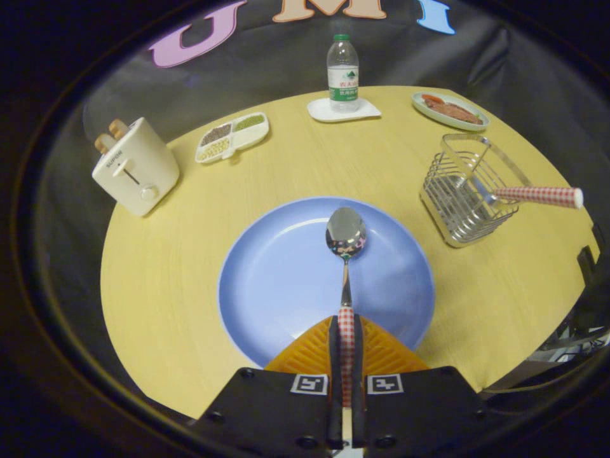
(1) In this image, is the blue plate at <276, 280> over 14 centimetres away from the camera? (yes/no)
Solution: Yes.
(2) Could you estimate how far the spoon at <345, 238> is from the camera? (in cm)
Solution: That's 19.2 centimetres.
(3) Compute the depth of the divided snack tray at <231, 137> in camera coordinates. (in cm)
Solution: It's about 36.5 centimetres away.
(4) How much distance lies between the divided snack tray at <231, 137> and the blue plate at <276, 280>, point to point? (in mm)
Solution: It comes to 334 millimetres.
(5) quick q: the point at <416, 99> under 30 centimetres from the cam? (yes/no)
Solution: No.
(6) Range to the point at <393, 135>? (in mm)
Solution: Close to 316 millimetres.
